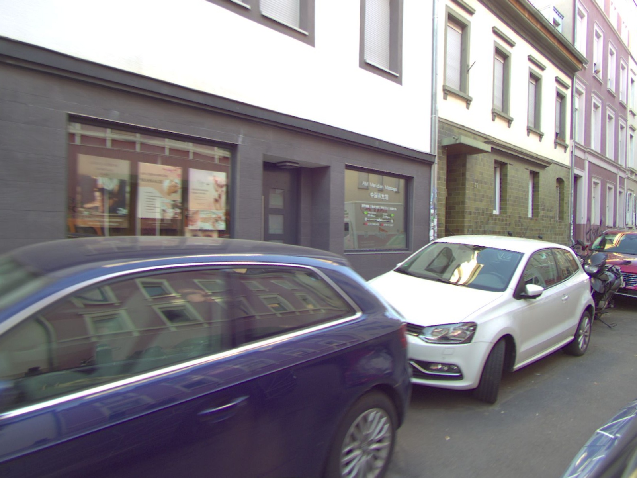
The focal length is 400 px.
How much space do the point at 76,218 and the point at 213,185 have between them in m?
1.90

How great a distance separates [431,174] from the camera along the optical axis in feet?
31.3

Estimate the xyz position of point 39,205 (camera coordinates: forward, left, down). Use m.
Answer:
(4.11, 3.04, -0.35)

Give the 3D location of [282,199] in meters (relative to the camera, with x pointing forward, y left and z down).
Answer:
(7.30, 0.68, -0.70)

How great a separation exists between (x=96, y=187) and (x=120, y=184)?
0.30 metres

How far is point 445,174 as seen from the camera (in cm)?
1002

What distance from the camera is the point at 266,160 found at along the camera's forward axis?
6928mm

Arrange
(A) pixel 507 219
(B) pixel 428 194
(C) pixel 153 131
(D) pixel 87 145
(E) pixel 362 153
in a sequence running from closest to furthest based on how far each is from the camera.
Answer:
(D) pixel 87 145 → (C) pixel 153 131 → (E) pixel 362 153 → (B) pixel 428 194 → (A) pixel 507 219

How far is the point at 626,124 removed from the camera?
2373 centimetres

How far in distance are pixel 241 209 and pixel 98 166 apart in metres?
2.04

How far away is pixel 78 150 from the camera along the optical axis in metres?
4.66

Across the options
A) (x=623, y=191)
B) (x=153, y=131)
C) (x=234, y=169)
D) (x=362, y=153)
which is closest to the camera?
(x=153, y=131)

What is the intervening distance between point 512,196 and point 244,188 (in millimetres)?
9937

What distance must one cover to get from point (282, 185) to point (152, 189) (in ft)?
8.71

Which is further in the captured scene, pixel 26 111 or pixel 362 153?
pixel 362 153

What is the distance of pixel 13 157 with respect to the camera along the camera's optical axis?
156 inches

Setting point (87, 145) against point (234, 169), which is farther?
point (234, 169)

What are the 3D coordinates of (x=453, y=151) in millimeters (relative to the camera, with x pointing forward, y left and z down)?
(10962, -3639, -2293)

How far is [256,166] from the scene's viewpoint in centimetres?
611

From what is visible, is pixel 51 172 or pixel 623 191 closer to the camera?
pixel 51 172

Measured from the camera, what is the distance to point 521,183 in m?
13.3

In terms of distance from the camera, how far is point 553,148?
15.4 m

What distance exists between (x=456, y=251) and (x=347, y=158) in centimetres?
334
